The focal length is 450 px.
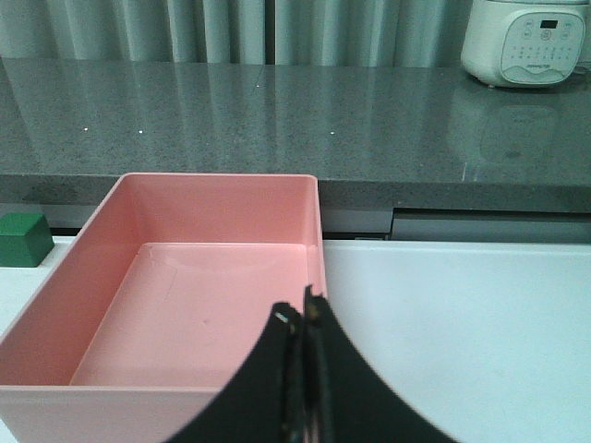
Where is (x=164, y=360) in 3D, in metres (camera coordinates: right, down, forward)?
(-0.123, 0.144, 0.439)

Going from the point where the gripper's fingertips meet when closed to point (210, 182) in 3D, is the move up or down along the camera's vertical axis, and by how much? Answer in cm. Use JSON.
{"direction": "up", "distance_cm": 6.7}

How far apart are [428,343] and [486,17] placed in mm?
740

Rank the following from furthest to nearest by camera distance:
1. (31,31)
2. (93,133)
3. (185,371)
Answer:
(31,31), (93,133), (185,371)

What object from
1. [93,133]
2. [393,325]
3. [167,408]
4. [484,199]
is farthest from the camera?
[93,133]

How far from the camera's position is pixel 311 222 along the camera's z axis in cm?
52.6

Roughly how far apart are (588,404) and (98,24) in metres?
1.213

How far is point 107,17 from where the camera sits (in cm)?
113.3

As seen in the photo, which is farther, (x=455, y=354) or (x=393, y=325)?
(x=393, y=325)

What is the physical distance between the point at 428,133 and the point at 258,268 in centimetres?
36.7

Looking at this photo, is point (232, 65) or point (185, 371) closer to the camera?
point (185, 371)

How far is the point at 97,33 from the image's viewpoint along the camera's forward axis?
3.731 ft

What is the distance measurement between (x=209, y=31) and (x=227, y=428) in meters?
1.166

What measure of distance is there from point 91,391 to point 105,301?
215mm

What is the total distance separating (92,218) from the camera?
0.472 meters

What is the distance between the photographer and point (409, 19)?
1.121m

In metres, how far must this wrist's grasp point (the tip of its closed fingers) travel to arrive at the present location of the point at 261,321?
0.381

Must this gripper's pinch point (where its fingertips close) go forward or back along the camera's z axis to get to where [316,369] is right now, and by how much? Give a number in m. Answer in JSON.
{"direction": "back", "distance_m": 0.033}

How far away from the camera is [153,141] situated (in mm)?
681

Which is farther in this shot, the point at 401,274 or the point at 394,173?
the point at 394,173

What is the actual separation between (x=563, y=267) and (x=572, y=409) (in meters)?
0.228

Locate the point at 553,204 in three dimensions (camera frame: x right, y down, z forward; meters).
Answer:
(0.337, -0.008, 0.592)

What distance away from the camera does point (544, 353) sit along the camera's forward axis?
45.9cm

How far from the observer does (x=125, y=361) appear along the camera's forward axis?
43.8 centimetres

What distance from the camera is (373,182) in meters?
0.583

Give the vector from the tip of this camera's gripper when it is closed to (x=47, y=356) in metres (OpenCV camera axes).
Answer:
(-0.206, 0.089, 0.264)

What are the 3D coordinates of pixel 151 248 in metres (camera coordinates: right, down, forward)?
(-0.185, 0.050, 0.598)
